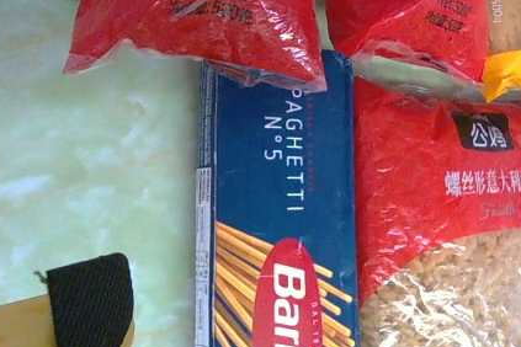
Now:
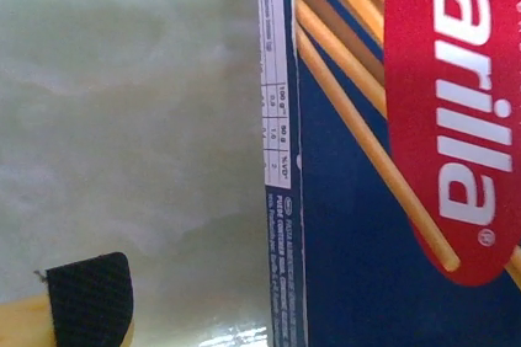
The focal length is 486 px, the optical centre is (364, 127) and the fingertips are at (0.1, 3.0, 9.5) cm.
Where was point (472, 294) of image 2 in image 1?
out of view
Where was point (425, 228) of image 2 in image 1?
out of view
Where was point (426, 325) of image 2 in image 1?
out of view
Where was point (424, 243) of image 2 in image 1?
out of view
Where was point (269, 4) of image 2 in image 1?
[201, 308]
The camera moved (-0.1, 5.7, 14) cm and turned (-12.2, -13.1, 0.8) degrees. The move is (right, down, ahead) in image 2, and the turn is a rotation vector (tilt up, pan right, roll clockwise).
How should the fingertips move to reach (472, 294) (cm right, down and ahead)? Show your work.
In image 1: out of view, so can't triangulate
Depth ≈ 9.3 cm
Right of the camera = (x - centre x) × depth / focal length = (472 - 364) × 9.3 / 486 = 2.1 cm
Down from the camera = (y - centre y) × depth / focal length = (294 - 127) × 9.3 / 486 = 3.2 cm
Offset = (right, down, depth) - fingertips = (2.1, 3.2, 9.3) - (0.1, 3.0, 9.5) = (2.0, 0.2, -0.2) cm
If I closed now, would that point be between the fingertips? yes
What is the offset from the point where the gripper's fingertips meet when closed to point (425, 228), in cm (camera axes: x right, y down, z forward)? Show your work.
In image 1: out of view, so can't triangulate
Depth ≈ 9.0 cm
Right of the camera = (x - centre x) × depth / focal length = (425 - 364) × 9.0 / 486 = 1.1 cm
Down from the camera = (y - centre y) × depth / focal length = (228 - 127) × 9.0 / 486 = 1.9 cm
Offset = (right, down, depth) - fingertips = (1.1, 1.9, 9.0) - (0.1, 3.0, 9.5) = (1.0, -1.1, -0.5) cm
If I closed now, would that point be between the fingertips? maybe
